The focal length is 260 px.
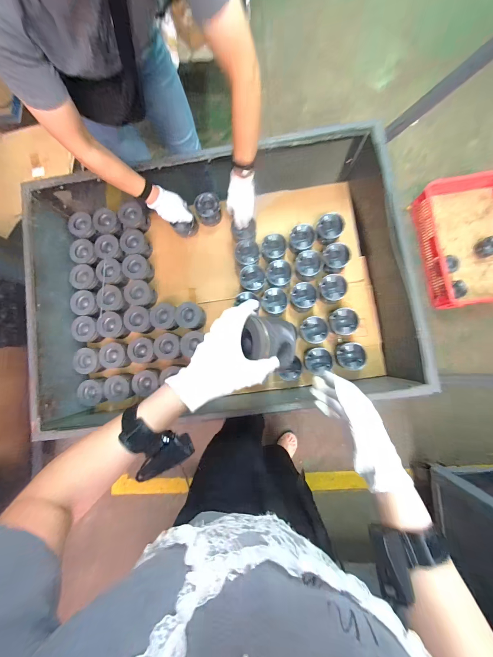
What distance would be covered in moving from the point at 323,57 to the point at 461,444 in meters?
2.189

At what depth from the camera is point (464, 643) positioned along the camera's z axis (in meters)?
0.255

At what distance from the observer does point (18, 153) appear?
1.378 meters

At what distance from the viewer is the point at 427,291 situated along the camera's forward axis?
1.364 meters

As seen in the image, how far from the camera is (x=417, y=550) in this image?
0.972 feet

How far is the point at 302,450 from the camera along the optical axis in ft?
4.193

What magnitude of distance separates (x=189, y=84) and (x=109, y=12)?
1.174 meters

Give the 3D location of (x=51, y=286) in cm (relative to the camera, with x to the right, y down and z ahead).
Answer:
(-60.4, -13.0, 81.5)

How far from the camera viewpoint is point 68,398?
837 mm

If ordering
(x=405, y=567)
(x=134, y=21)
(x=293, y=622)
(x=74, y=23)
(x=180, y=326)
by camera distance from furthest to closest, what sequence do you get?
(x=180, y=326) → (x=134, y=21) → (x=74, y=23) → (x=405, y=567) → (x=293, y=622)

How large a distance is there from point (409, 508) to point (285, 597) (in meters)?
0.195

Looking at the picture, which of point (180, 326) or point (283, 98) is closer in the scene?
point (180, 326)

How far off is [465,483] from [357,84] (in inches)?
75.00

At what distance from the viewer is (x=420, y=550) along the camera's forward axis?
0.967 ft

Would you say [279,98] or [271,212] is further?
[279,98]

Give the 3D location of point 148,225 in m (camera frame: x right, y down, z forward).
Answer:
(-0.364, -0.384, 0.980)

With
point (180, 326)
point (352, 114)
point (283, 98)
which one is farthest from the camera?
point (283, 98)

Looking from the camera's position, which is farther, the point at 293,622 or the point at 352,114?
the point at 352,114

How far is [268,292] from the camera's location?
89.5 cm

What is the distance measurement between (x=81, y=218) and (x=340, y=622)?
1173mm

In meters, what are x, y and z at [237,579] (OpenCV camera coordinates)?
(-0.007, 0.202, 0.212)

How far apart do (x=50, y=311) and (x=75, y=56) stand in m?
0.630

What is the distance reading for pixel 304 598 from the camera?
21.9 cm
